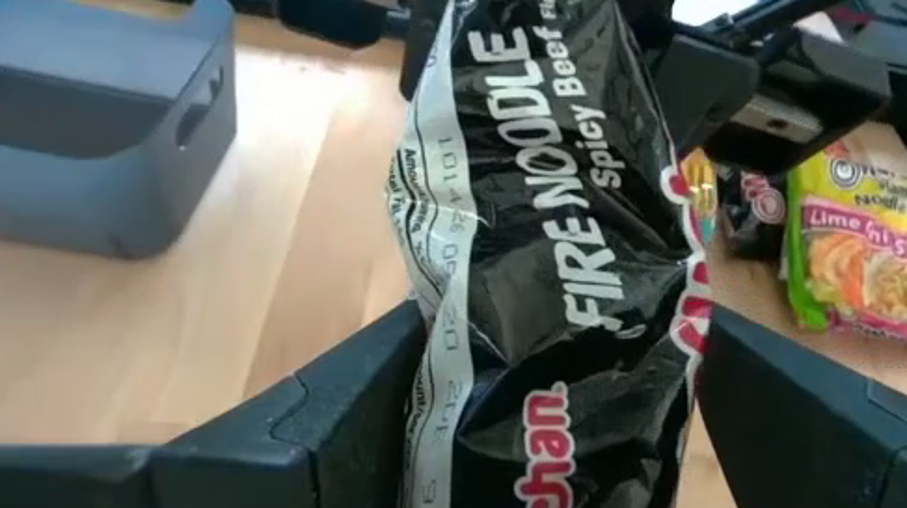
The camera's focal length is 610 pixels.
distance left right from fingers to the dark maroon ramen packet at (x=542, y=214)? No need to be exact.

4 millimeters left

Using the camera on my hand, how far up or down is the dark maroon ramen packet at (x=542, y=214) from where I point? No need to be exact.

27 millimeters up

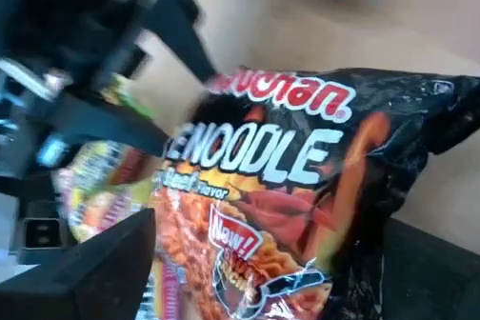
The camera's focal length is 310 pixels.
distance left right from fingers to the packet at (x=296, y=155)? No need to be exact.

10 millimeters right

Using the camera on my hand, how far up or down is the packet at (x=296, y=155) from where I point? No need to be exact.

28 millimeters up

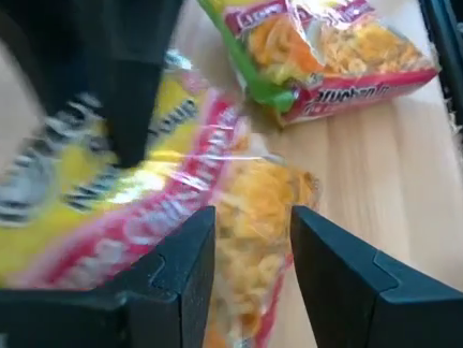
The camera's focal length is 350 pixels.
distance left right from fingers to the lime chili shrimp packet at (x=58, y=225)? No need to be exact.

56 millimeters left

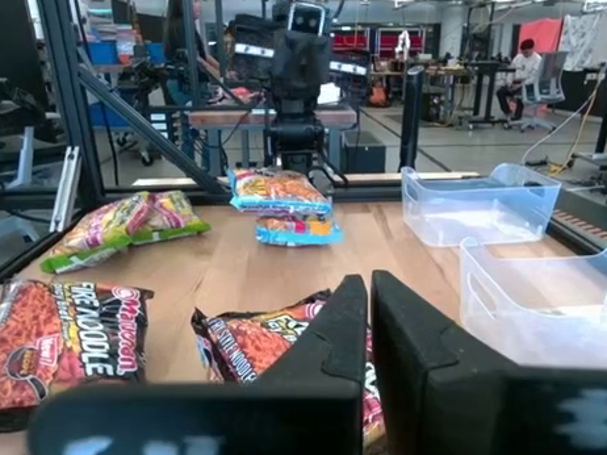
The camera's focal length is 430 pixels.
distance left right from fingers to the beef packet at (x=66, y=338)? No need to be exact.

191 millimeters left

